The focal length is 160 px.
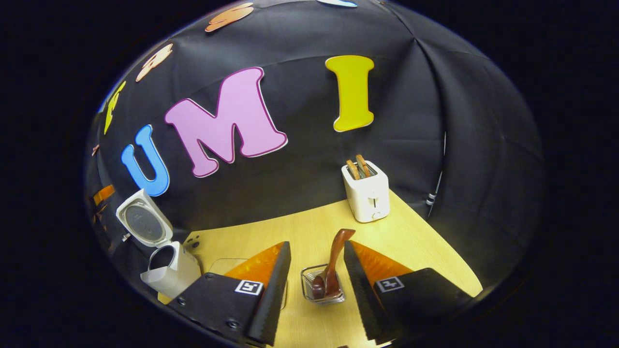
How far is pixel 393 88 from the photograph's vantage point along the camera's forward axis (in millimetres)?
417

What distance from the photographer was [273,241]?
51.9 cm

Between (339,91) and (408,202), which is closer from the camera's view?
(339,91)

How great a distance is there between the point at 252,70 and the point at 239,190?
1.521ft

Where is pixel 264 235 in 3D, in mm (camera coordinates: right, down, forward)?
(-182, 254, 564)

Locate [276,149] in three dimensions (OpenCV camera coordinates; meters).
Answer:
(-0.102, -0.103, 0.464)

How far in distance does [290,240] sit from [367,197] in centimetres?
30.9

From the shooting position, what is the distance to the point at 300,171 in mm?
549

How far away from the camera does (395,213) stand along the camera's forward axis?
474mm

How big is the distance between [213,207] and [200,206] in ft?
0.204

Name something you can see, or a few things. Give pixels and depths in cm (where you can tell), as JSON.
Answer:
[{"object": "cooker", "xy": [167, 270]}, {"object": "toaster", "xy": [367, 194], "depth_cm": 42.5}, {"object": "holder", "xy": [322, 290], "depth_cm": 22.9}, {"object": "bench", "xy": [411, 241], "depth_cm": 34.4}, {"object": "spoon", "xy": [332, 263], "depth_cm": 25.4}]

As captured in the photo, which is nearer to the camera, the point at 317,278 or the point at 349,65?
the point at 317,278

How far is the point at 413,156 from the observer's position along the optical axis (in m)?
0.539

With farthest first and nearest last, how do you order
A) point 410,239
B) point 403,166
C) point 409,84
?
point 403,166, point 409,84, point 410,239

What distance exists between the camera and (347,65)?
0.353 meters

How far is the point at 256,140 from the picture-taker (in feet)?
1.417

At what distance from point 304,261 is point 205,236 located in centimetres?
58.1

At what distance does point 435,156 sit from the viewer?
19.72 inches
